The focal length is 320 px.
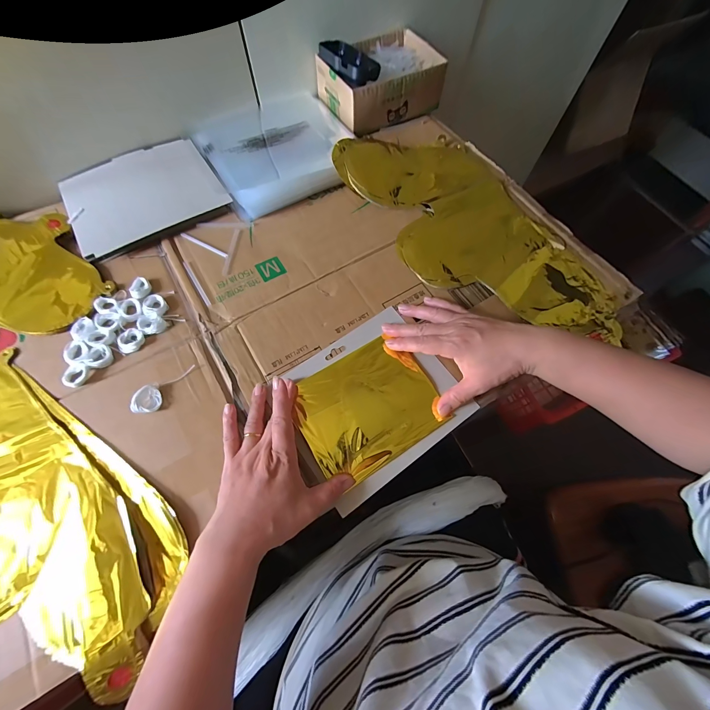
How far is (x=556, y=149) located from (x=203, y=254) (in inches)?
56.04

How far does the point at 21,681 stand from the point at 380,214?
613 mm

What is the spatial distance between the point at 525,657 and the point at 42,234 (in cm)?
69.7

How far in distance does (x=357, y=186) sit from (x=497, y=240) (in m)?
0.223

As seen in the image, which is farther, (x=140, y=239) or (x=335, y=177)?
(x=335, y=177)

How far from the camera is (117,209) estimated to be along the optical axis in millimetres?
467

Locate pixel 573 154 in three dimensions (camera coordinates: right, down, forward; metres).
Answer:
(0.840, -0.773, 1.230)

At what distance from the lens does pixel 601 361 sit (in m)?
0.302

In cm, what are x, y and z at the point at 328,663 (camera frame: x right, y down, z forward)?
(-2.6, 30.5, 31.6)

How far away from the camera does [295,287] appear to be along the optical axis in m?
0.423

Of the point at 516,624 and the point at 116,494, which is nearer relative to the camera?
the point at 516,624

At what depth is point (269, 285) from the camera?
42.6 centimetres

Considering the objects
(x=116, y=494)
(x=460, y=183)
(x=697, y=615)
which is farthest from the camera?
(x=460, y=183)

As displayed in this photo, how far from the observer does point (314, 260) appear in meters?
0.443

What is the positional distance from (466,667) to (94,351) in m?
0.471

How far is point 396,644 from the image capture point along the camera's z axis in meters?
0.285

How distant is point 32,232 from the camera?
0.448 meters

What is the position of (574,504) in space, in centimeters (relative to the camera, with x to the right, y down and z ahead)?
(44.7, 30.4, 65.0)

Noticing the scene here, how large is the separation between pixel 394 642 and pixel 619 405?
303 millimetres

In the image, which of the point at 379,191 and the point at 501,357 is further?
the point at 379,191

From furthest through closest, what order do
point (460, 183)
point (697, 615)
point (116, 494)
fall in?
point (460, 183)
point (116, 494)
point (697, 615)

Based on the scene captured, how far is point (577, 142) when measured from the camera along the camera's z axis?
3.983ft

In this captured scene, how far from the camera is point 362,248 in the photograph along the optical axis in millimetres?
453
